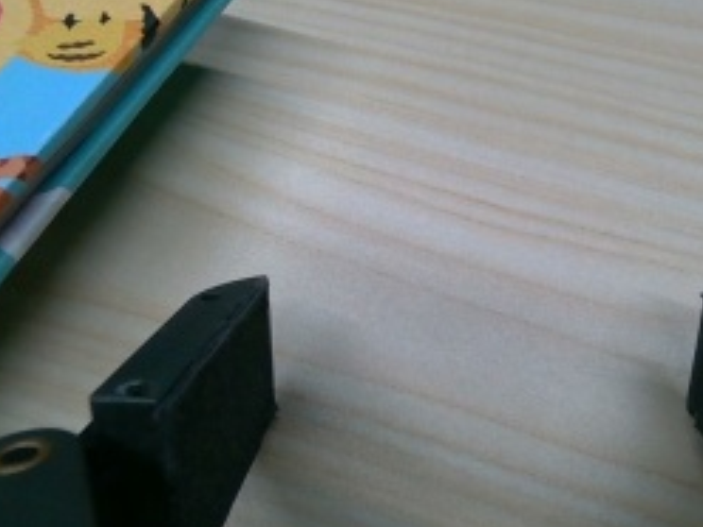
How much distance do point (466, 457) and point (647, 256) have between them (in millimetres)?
53

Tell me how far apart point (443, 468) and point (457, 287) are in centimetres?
3.3

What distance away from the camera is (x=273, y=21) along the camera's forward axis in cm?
15.8

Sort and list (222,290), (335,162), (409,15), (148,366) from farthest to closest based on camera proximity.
1. (409,15)
2. (335,162)
3. (222,290)
4. (148,366)

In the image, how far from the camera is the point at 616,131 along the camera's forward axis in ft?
0.423

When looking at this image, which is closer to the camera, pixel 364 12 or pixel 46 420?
pixel 46 420

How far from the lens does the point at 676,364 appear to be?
0.101 meters

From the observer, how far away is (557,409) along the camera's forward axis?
0.327ft

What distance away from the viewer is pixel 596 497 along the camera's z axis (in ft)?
0.301

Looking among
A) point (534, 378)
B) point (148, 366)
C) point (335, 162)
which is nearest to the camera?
point (148, 366)

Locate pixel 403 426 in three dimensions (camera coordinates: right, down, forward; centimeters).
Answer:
(0.9, 2.7, 10.1)

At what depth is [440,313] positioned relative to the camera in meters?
0.111

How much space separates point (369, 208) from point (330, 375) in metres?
0.036

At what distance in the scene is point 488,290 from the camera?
0.113 metres

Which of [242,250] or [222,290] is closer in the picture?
[222,290]

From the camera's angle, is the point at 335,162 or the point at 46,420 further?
the point at 335,162

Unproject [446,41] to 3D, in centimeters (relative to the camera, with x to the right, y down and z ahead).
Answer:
(2.3, -5.4, 14.9)

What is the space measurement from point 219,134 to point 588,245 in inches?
3.22

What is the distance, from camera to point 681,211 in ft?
0.385

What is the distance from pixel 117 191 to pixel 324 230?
0.045m

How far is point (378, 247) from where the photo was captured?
0.120 m

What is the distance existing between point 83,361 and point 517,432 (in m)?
0.076

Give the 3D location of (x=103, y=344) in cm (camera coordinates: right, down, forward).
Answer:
(-4.4, 1.4, 11.5)
